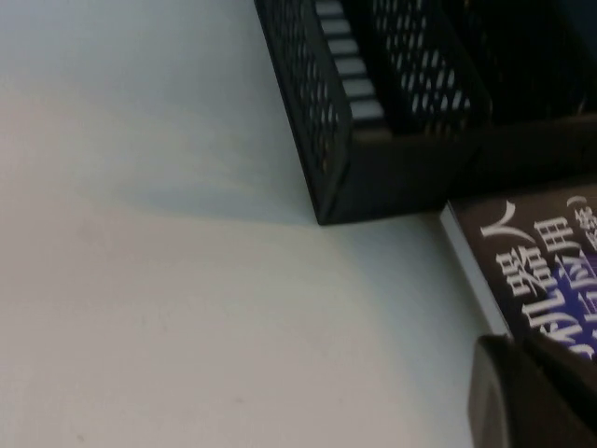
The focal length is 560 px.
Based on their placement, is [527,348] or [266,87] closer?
[527,348]

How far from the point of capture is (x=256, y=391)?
12.92 inches

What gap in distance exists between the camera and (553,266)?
353mm

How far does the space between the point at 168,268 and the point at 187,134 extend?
114mm

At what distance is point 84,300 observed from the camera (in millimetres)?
345

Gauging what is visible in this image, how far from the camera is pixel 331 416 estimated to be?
32.6 cm

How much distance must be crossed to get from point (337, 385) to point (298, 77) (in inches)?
8.38

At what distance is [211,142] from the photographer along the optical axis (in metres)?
0.422

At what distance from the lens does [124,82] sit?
0.443m

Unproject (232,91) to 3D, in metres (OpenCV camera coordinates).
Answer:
(-0.050, -0.112, 0.452)

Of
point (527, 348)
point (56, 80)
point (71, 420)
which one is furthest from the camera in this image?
point (56, 80)

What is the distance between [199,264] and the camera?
1.204 ft

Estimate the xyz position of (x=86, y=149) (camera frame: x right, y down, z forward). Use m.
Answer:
(-0.149, -0.059, 0.405)

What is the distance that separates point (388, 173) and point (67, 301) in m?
0.210

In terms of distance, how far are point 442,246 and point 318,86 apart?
0.140 meters

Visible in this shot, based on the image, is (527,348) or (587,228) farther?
(587,228)

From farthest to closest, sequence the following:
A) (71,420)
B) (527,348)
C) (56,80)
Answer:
(56,80) → (71,420) → (527,348)

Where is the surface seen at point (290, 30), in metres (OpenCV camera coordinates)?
(-0.003, -0.144, 0.406)

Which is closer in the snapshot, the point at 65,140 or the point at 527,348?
the point at 527,348

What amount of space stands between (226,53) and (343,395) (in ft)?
0.973

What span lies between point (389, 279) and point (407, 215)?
55 mm

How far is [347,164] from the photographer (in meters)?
0.328

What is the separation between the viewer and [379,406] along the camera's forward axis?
0.332 meters
